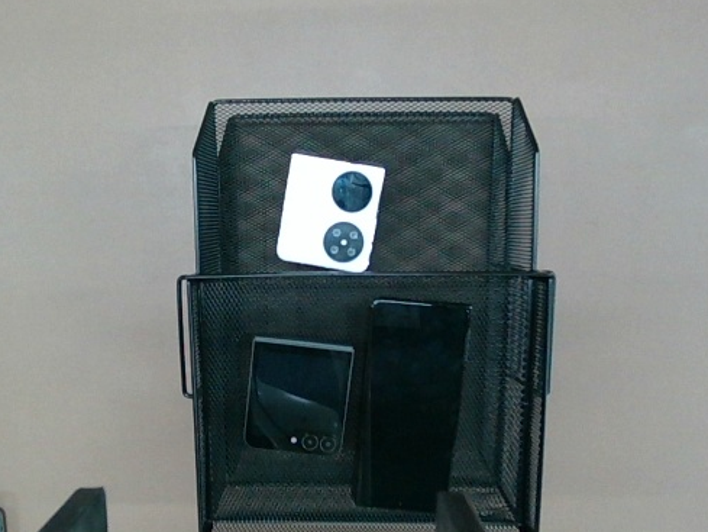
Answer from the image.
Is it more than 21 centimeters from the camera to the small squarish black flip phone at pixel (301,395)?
Yes
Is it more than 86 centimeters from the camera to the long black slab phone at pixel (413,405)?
No
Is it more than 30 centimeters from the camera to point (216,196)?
Yes
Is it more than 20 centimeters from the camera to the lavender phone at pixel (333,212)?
Yes
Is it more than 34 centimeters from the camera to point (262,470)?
Yes
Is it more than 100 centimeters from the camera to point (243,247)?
No
